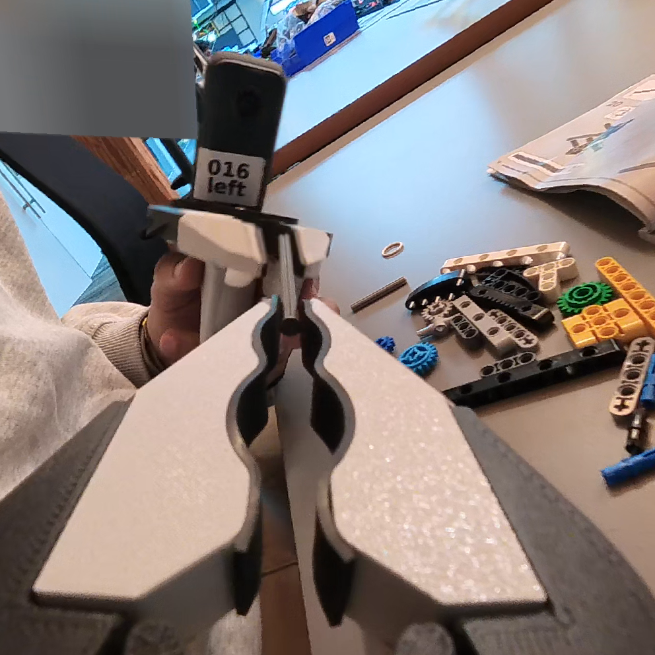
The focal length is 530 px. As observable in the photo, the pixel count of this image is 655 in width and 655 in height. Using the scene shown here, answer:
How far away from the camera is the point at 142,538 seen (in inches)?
2.68

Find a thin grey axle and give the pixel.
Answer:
(288, 278)

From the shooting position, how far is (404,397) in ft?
0.32

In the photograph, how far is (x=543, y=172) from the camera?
0.36 metres

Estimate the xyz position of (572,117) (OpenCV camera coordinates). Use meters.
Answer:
(0.183, -0.157, 0.425)

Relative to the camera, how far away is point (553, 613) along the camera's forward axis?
0.06 meters

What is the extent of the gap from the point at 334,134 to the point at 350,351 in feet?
2.53

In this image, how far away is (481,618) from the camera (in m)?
0.06

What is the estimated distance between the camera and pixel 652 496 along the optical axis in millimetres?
164

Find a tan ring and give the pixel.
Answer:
(393, 248)

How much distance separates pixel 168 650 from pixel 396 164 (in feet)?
1.80

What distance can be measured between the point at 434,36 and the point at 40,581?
100.3 cm

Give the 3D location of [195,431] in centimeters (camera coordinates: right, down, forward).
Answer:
(-2.2, 1.8, 8.6)

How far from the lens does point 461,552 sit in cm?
6.9

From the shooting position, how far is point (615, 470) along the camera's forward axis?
17.0cm
